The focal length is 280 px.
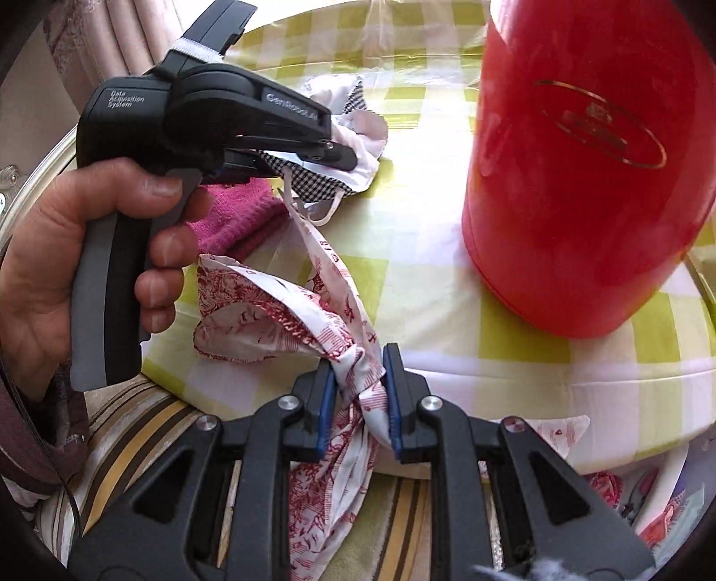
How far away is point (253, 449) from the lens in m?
0.053

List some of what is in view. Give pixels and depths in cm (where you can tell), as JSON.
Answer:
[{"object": "twisted red-printed white cloth", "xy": [278, 313], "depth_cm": 10.3}, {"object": "striped cushion", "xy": [134, 429]}, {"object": "checked cloth", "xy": [358, 130]}, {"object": "tall red jug", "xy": [582, 157], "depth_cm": 5.4}]

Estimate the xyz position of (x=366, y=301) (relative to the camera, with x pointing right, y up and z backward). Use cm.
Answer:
(0.2, -1.2, -15.3)

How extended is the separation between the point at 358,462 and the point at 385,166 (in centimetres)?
21.7

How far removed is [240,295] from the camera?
11.3cm

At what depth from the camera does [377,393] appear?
0.093 meters

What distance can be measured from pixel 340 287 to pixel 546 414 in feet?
0.382

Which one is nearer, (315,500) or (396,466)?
(315,500)

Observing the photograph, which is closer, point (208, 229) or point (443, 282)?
point (443, 282)

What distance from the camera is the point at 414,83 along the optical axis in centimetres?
34.1

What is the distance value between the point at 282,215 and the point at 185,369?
134 millimetres

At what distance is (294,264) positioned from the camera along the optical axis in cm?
17.8

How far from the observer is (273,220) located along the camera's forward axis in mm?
200

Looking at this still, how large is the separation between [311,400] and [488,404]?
84 mm

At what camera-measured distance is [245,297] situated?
11.2 centimetres

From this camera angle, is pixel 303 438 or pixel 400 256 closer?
pixel 303 438

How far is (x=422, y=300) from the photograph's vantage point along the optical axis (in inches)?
5.80

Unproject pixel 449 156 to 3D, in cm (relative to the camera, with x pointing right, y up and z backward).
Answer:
(7.8, 11.0, -22.1)
